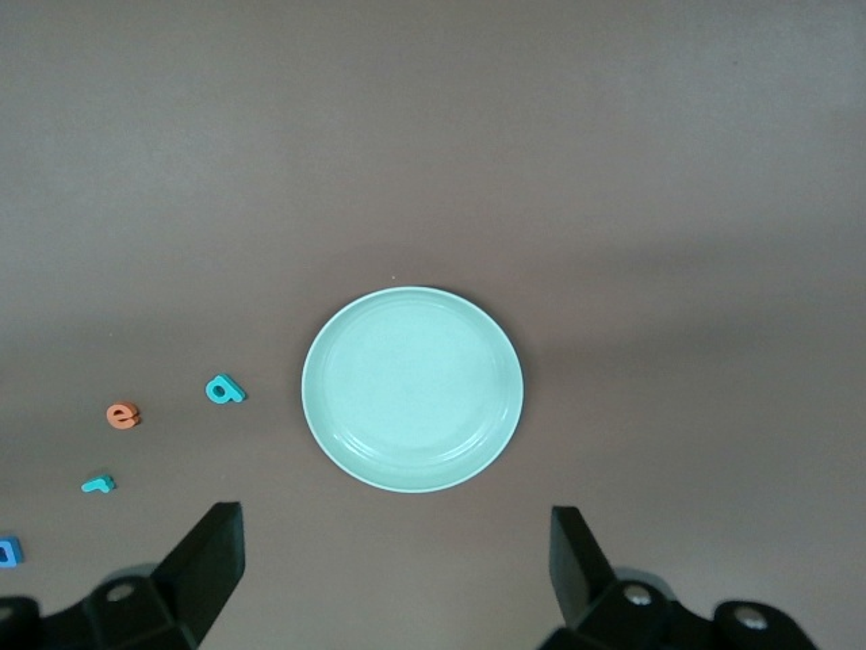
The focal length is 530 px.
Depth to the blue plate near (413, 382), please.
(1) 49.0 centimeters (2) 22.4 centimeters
(1) 49.0 centimeters
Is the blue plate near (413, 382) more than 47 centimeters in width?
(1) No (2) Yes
(1) No
